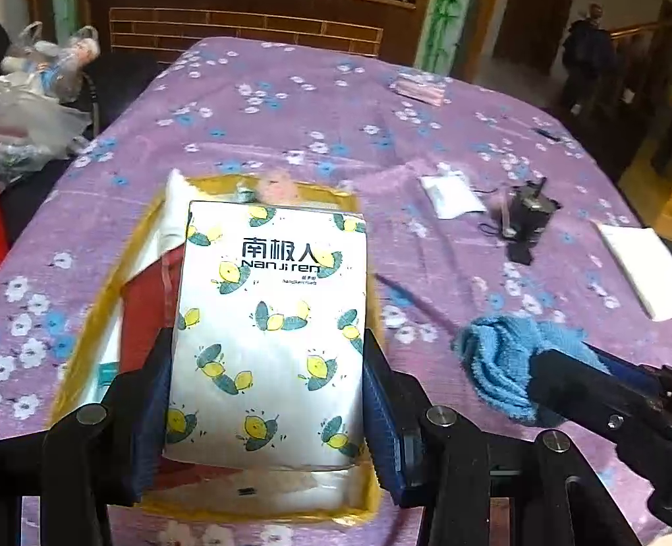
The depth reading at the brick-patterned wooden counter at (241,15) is 1116 mm.
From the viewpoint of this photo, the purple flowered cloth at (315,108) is 595 mm away.
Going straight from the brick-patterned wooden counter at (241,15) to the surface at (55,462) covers 1397 mm.
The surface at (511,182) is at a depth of 575 mm.
